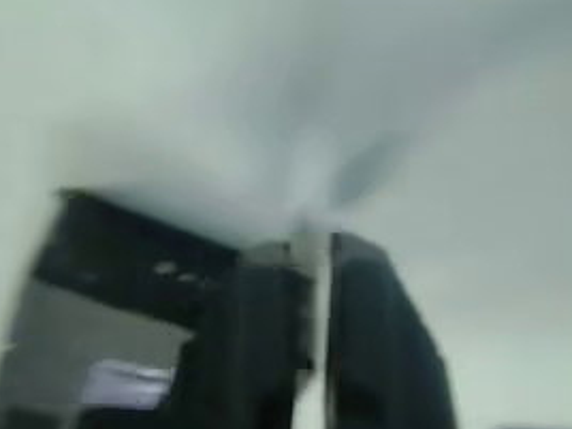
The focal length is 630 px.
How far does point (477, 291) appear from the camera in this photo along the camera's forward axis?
0.443 ft

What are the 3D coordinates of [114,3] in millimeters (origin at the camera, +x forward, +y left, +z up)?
(105, 27, 32)

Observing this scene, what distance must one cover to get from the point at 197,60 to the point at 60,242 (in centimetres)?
4.1

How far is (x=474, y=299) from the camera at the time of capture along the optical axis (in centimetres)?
13.7

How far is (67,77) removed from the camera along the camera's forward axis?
0.367 ft

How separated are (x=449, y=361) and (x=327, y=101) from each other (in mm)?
73

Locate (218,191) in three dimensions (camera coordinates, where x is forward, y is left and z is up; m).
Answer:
(0.123, 0.013, 0.004)

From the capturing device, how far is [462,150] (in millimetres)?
117

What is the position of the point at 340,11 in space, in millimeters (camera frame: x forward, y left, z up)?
(104, -9, 31)

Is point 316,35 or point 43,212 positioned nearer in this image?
point 316,35

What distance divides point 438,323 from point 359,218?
3.5cm

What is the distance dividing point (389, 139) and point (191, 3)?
40 mm

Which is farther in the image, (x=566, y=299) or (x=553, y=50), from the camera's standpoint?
(x=566, y=299)

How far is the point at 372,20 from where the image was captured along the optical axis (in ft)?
0.343

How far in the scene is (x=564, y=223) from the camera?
124 mm

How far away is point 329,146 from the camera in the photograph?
0.384 feet

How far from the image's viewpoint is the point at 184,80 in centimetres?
11.1

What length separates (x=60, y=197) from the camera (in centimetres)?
12.3

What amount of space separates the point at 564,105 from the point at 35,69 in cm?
9.0

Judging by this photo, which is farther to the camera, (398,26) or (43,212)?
(43,212)

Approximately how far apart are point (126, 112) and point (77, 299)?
1.35 inches
